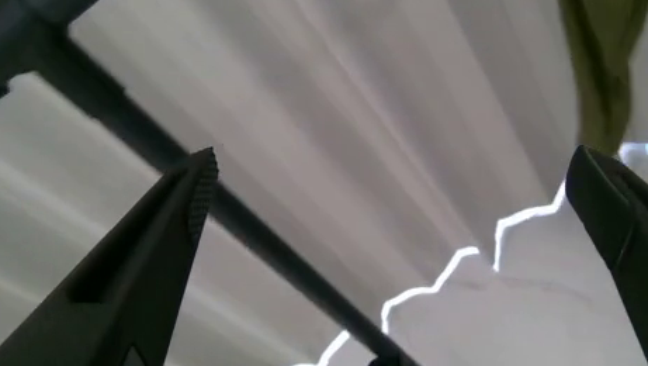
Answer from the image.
Question: If you stretched a string from the spot at 533,256 straight to the spot at 249,148, how long would it be, in centimetres?
Answer: 79.3

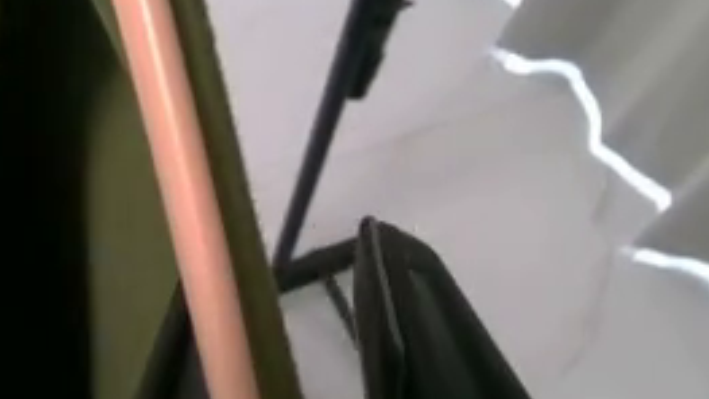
Question: If you stretched a string from the spot at 359,181 straight to the spot at 570,370, how long would it be, in centimetres?
Answer: 41.4

